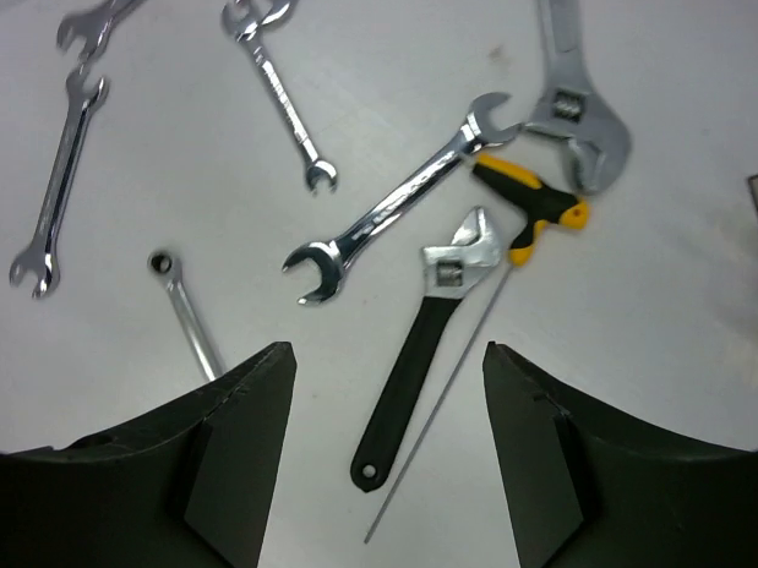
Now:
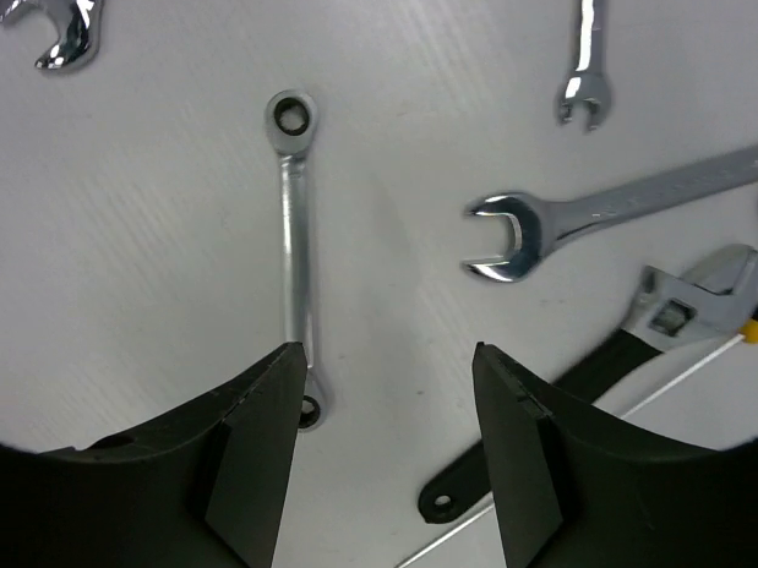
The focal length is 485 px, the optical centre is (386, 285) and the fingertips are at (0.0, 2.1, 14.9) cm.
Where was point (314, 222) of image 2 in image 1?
[199, 313]
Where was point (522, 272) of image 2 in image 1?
[333, 290]
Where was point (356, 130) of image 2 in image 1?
[201, 254]
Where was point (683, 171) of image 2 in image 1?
[404, 183]
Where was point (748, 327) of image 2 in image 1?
[511, 255]
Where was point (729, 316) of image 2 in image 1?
[487, 254]
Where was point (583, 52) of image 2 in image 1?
[310, 152]
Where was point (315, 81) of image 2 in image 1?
[169, 239]
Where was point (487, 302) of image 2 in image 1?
[326, 318]
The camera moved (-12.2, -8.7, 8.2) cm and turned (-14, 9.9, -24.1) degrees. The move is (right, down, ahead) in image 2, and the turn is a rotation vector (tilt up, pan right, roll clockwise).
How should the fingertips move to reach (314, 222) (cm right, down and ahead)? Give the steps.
In image 1: (199, 313)
Lens distortion: small
With the camera's turn undone = (199, 313) rotated by (14, -9.9, 24.1) degrees = (120, 85)
Shift in x = 120 - 314 = -194 px
Pixels from centre = 120 - 386 = -266 px
Depth = (focal length · move right - pixels from centre · move ahead) / shift = (485 · (-12.2) - (-266) · 8.2) / (-194) = (-5917 - (-2181.2)) / (-194) = -3735.8 / (-194) = 19.3 cm
Right of the camera = (x - centre x) · depth / focal length = (314 - 386) · 19.3 / 485 = -2.9 cm
Down from the camera = (y - centre y) · depth / focal length = (222 - 285) · 19.3 / 485 = -2.5 cm
Offset = (right, down, depth) - fingertips = (-2.9, -2.5, 19.3) - (0.0, 2.1, 14.9) = (-2.9, -4.6, 4.4) cm
Between the fingers? no
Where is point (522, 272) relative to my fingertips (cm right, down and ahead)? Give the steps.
In image 1: (333, 290)
Lens distortion: small
With the camera's turn undone = (333, 290) rotated by (14, -9.9, 24.1) degrees = (273, 128)
Shift in x = 273 - 522 = -249 px
Pixels from centre = 273 - 386 = -113 px
Depth = (focal length · move right - pixels from centre · move ahead) / shift = (485 · (-12.2) - (-113) · 8.2) / (-249) = (-5917 - (-926.6)) / (-249) = -4990.4 / (-249) = 20.0 cm
Right of the camera = (x - centre x) · depth / focal length = (522 - 386) · 20.0 / 485 = 5.6 cm
Down from the camera = (y - centre y) · depth / focal length = (272 - 285) · 20.0 / 485 = -0.5 cm
Offset = (right, down, depth) - fingertips = (5.6, -0.5, 20.0) - (0.0, 2.1, 14.9) = (5.6, -2.6, 5.1) cm
Between the fingers? no
